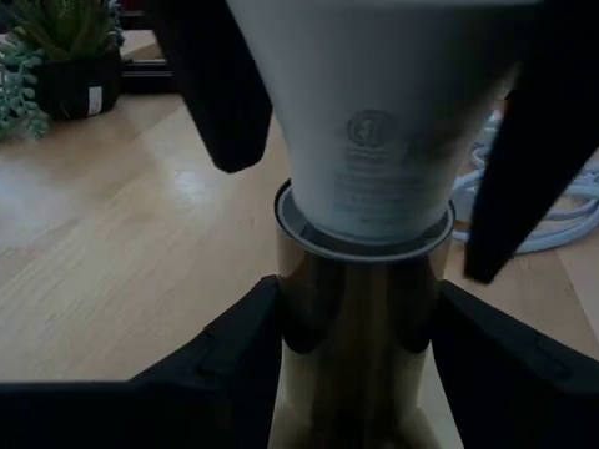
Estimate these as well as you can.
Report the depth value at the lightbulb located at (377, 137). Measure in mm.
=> 59 mm
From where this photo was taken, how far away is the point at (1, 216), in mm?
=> 248 mm
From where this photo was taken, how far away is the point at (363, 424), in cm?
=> 10.2 cm
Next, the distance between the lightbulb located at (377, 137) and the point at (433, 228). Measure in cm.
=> 2.7 cm
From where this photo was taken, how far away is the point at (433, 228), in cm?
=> 7.7 cm
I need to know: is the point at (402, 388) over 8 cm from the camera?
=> yes
